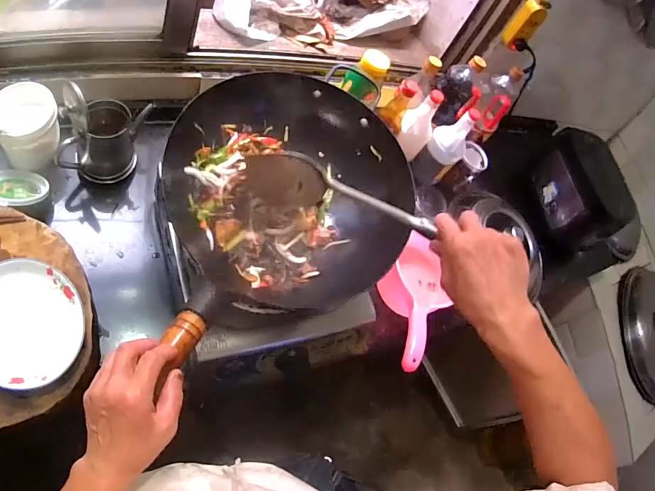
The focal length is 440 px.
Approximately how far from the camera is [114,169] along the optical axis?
2.181 feet

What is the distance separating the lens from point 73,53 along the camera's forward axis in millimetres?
610

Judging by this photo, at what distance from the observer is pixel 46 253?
0.520 m

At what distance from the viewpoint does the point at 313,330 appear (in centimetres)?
62.0

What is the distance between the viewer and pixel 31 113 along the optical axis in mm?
549

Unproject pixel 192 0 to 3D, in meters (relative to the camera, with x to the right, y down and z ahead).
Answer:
(-0.211, -0.404, 0.610)

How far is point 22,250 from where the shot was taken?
1.668 feet

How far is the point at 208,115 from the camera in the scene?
583 millimetres

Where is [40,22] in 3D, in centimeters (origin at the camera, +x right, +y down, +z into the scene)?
(-58.7, -46.5, 67.4)

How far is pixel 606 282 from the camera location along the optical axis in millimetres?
1208

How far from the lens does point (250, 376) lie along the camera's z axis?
0.591m

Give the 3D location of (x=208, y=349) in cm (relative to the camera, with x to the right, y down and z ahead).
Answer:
(-15.3, 14.0, 55.1)

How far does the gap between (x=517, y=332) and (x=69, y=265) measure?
0.555 m
